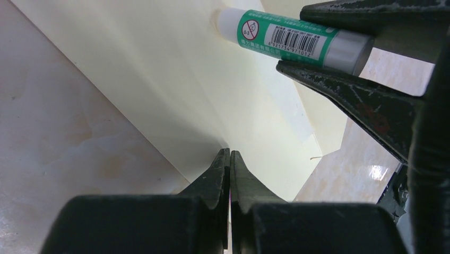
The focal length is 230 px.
I'm curious how wide the glue stick at <290, 39> is. In cm, please. Number only.
1.7
From the camera, how far is the glue stick at <290, 39> in cm? Number only.
9.9
From this vantage point, how far off is the small white cap at <230, 15> in cm? Number only.
12.0
